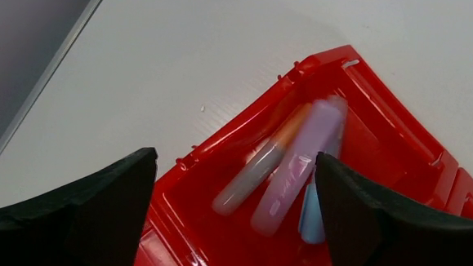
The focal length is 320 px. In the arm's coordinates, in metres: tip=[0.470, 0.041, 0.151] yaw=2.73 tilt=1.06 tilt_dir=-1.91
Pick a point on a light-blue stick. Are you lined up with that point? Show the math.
Light-blue stick: at (312, 218)
Spot straight below the gripper: (257, 167)
Gap right in the picture ≈ 0.043 m
Gap up in the picture ≈ -0.039 m
Picture right, in the arm's axes = (cos(yaw), sin(yaw)) = (cos(2.73), sin(2.73)) = (-0.916, 0.400)
Picture up, in the arm's axes = (-sin(yaw), cos(yaw)) = (-0.400, -0.916)
Move = gap right * picture right + gap up * picture up = 0.043 * (-0.916, 0.400) + (-0.039) * (-0.400, -0.916) = (-0.024, 0.053) m
Goal = tip + move = (0.470, 0.041) + (-0.024, 0.053) = (0.446, 0.094) m
Length of the move = sqrt((-0.024)^2 + 0.053^2) = 0.058 m
Lined up (within 0.02 m)? 0.058 >= 0.02, so no
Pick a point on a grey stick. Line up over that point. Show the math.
Grey stick: at (255, 169)
Spot straight below the gripper: (257, 167)
Gap right in the picture ≈ -0.001 m
Gap up in the picture ≈ -0.002 m
Picture right, in the arm's axes = (cos(yaw), sin(yaw)) = (cos(2.73), sin(2.73)) = (-0.916, 0.400)
Picture up, in the arm's axes = (-sin(yaw), cos(yaw)) = (-0.400, -0.916)
Move = gap right * picture right + gap up * picture up = -0.001 * (-0.916, 0.400) + (-0.002) * (-0.400, -0.916) = (0.002, 0.001) m
Goal = tip + move = (0.470, 0.041) + (0.002, 0.001) = (0.472, 0.042) m
Length of the move = sqrt(0.002^2 + 0.001^2) = 0.002 m
Lined up before moving (within 0.02 m)? 0.002 < 0.02, so yes
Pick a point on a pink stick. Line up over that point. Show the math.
Pink stick: at (300, 165)
Spot straight below the gripper: (257, 167)
Gap right in the picture ≈ 0.034 m
Gap up in the picture ≈ 0.002 m
Picture right, in the arm's axes = (cos(yaw), sin(yaw)) = (cos(2.73), sin(2.73)) = (-0.916, 0.400)
Picture up, in the arm's axes = (-sin(yaw), cos(yaw)) = (-0.400, -0.916)
Move = gap right * picture right + gap up * picture up = 0.034 * (-0.916, 0.400) + 0.002 * (-0.400, -0.916) = (-0.032, 0.012) m
Goal = tip + move = (0.470, 0.041) + (-0.032, 0.012) = (0.438, 0.053) m
Length of the move = sqrt((-0.032)^2 + 0.012^2) = 0.034 m
Lined up before moving (within 0.02 m)? 0.034 >= 0.02, so no
